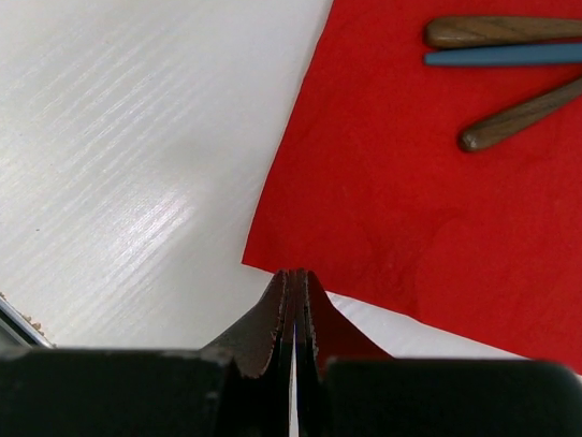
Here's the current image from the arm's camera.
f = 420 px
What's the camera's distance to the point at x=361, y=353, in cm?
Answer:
7.9cm.
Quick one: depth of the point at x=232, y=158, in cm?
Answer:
16.5cm.
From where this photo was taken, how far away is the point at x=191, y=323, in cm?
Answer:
16.6cm.
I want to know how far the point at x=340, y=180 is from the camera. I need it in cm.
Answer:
16.9cm.
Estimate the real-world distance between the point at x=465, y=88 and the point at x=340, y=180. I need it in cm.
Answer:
6.6cm.
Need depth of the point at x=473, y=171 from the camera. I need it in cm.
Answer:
17.7cm.
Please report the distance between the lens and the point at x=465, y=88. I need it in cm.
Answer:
17.4cm.
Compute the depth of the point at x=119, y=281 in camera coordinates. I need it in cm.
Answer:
16.1cm.
